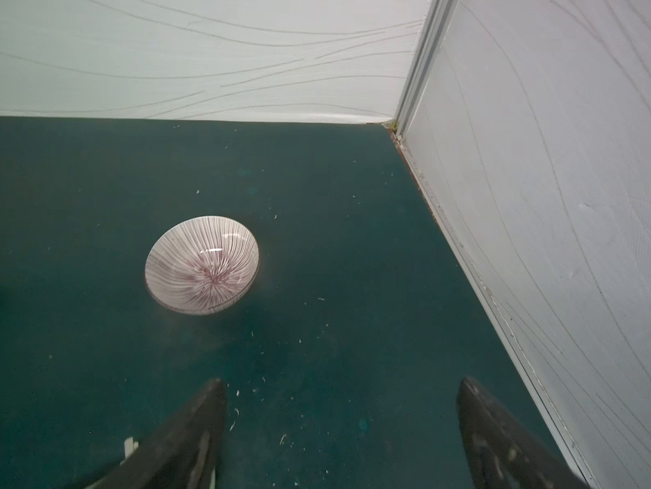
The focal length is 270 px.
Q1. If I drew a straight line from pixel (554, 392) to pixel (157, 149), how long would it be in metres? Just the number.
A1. 0.695

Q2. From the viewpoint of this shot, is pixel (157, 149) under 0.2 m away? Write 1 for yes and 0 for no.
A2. 0

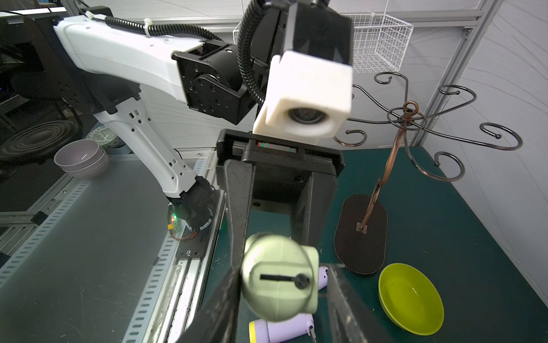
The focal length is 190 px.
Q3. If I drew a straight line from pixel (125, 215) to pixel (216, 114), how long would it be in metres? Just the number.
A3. 0.547

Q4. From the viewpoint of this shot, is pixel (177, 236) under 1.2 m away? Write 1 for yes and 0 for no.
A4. 1

